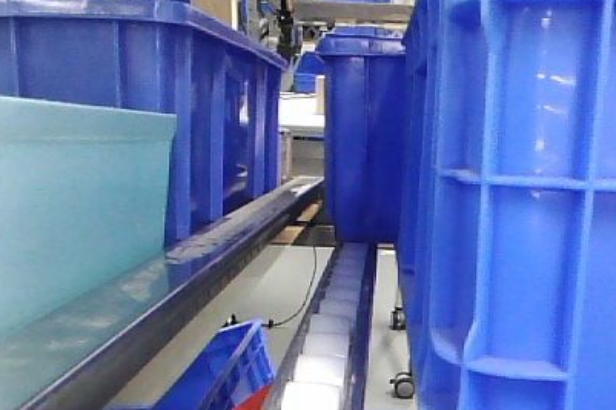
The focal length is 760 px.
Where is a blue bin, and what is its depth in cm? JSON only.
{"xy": [364, 65], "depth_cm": 63.7}
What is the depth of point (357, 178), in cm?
67.1
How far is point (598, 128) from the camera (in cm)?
21.7
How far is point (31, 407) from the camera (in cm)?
22.4
